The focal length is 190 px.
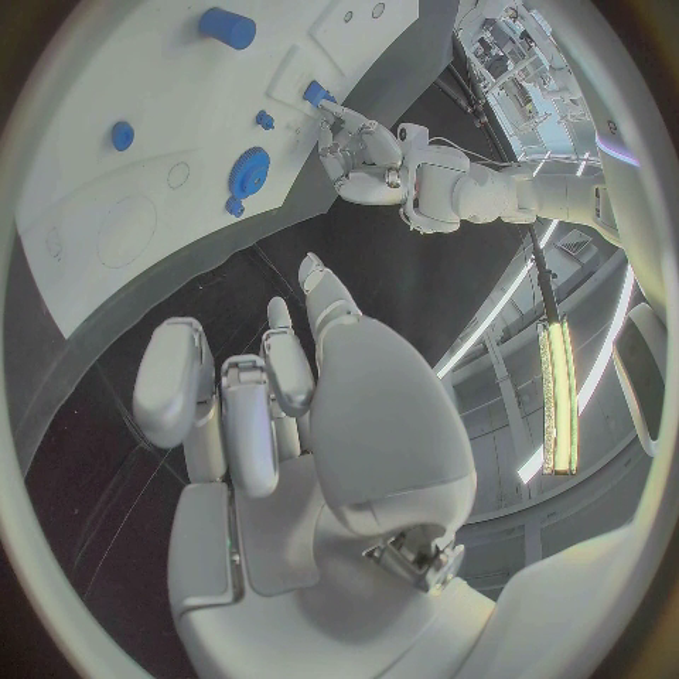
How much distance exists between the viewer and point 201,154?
12.1 cm

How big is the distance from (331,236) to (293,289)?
1.146 ft

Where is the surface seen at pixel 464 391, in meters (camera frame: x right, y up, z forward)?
(2.014, -0.637, 2.464)

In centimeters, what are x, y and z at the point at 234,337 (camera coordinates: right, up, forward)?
(-40.7, 0.5, 73.0)

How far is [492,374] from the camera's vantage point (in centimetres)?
205.0

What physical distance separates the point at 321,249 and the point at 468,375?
262.4cm

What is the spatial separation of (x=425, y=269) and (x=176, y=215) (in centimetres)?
96.3

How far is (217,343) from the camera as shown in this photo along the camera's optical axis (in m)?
0.671

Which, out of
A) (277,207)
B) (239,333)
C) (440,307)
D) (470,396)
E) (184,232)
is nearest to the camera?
(184,232)

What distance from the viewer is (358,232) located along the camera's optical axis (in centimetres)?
83.4

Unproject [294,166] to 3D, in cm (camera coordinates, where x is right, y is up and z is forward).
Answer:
(-6.6, 24.5, 28.2)

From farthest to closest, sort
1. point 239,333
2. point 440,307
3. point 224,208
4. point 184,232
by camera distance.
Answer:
point 440,307 > point 239,333 > point 224,208 > point 184,232

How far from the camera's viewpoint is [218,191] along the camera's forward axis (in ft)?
0.586

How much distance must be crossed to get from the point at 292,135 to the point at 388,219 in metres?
0.671

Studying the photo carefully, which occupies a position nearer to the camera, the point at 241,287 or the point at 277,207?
the point at 277,207

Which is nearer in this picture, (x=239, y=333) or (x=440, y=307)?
(x=239, y=333)

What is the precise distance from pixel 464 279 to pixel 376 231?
505 millimetres

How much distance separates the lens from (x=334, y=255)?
92.3 cm

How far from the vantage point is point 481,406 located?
6.811 feet

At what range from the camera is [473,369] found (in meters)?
2.309

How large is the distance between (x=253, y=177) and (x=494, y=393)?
2.970m

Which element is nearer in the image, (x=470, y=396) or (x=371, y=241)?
(x=371, y=241)

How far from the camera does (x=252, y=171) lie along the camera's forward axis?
18.2cm
